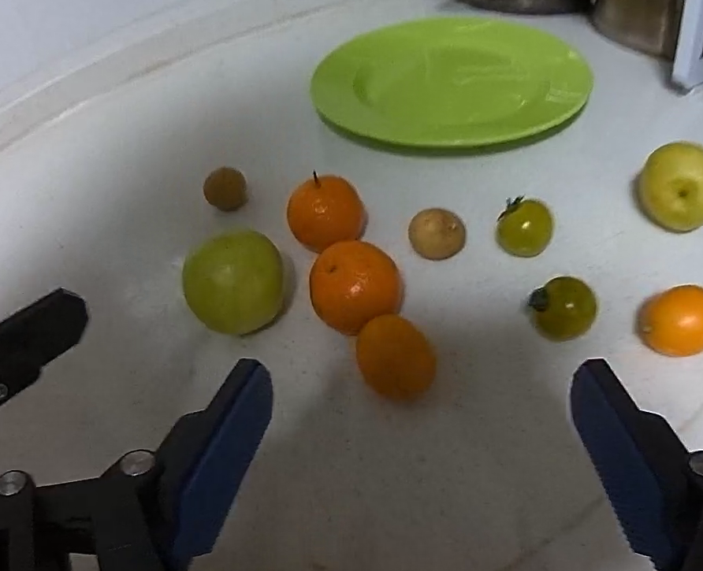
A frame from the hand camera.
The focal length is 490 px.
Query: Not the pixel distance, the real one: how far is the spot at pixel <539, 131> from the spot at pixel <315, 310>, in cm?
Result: About 18.0cm apart.
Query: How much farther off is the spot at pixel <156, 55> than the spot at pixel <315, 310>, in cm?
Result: 27.6cm behind.
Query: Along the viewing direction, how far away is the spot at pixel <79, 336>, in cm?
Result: That's 13.2cm.
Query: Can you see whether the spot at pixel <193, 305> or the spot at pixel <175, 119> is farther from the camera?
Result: The spot at pixel <175, 119> is the more distant one.
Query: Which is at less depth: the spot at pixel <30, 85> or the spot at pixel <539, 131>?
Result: It's the spot at pixel <539, 131>.
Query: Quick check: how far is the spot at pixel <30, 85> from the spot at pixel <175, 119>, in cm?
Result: Around 24.2cm, point to point.
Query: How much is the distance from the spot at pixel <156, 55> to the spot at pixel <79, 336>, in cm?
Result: ~48.1cm
